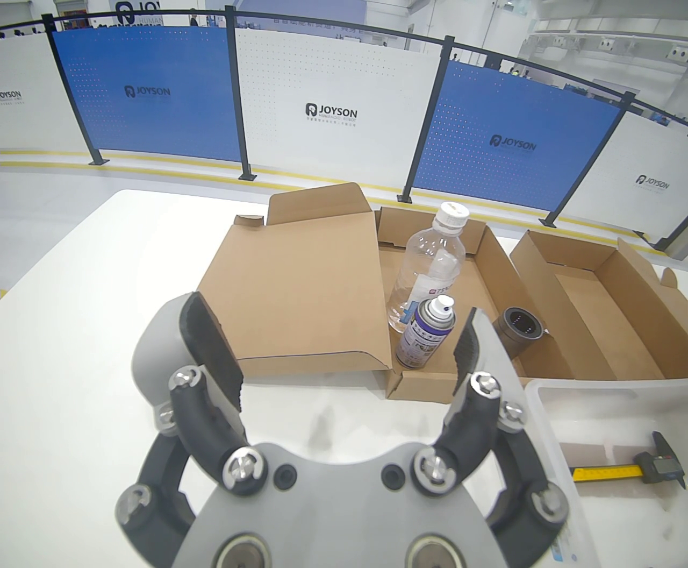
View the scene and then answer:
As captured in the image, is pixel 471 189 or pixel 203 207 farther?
pixel 471 189

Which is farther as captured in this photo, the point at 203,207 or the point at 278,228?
the point at 203,207

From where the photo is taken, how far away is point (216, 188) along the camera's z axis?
7.059ft

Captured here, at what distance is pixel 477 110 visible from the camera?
6.049ft

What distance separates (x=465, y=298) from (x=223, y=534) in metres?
0.451

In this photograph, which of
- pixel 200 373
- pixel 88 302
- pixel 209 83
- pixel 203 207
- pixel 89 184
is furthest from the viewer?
pixel 89 184

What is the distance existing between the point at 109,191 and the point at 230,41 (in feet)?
4.951

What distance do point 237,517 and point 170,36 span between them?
8.803 feet

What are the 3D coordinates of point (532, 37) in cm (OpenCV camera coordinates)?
(167.7, -223.5, 197.6)

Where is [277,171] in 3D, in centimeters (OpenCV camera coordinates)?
(-55.7, -112.0, 230.3)

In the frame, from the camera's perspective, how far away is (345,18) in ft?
5.799

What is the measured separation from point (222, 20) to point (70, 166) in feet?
6.462

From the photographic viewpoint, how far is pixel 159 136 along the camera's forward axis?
7.015ft

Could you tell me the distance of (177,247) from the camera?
43.7 centimetres

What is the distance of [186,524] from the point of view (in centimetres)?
6.0

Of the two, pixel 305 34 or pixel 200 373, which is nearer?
pixel 200 373

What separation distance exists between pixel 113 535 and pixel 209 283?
0.292 metres

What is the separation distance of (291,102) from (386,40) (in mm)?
782

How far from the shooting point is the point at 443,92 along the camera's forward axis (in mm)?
1787

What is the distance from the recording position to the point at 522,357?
35.6cm

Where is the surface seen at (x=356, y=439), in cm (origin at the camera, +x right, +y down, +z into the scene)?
(1.9, 15.4, 27.2)

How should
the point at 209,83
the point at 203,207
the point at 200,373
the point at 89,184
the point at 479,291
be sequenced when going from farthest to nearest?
the point at 89,184 > the point at 209,83 > the point at 203,207 > the point at 479,291 > the point at 200,373

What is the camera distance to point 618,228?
2.368 meters
